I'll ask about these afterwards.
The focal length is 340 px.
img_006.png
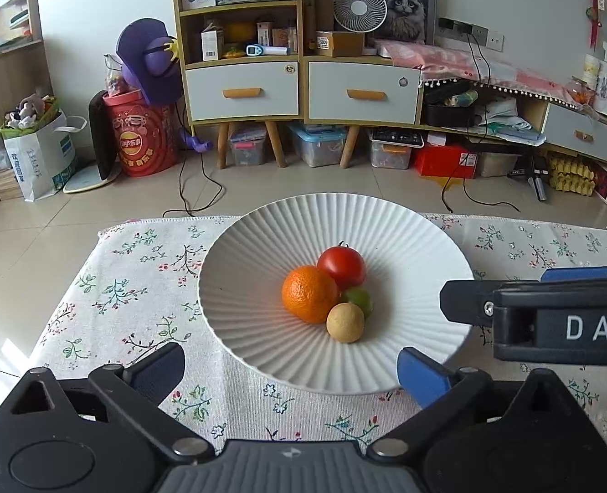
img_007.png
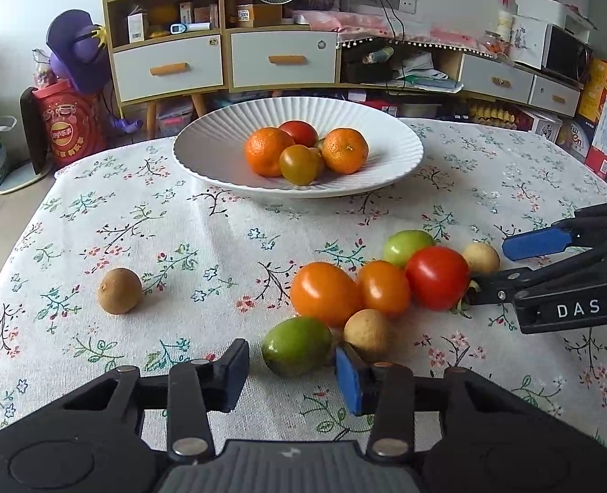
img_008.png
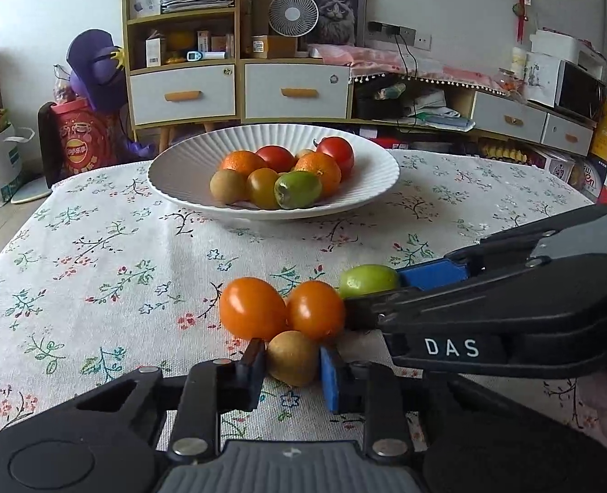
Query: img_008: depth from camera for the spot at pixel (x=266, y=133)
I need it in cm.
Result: 35.2
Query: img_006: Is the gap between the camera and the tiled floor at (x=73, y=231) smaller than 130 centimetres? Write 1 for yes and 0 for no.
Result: 1
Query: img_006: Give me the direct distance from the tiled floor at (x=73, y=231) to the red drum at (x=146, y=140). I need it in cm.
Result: 42.5
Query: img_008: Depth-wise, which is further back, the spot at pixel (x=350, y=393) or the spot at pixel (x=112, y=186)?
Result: spot at pixel (x=112, y=186)
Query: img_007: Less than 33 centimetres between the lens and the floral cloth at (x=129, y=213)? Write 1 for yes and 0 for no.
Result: 1
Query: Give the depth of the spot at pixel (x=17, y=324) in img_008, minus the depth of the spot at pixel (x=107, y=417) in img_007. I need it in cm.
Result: 9.8
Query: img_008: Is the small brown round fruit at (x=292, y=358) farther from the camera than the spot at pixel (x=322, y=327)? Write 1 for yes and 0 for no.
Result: 0
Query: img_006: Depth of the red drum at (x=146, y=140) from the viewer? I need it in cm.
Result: 110.9
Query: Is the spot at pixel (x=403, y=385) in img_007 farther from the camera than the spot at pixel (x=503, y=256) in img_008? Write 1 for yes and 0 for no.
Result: 0
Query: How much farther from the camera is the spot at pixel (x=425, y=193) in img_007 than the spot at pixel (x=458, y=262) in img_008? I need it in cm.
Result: 11.8
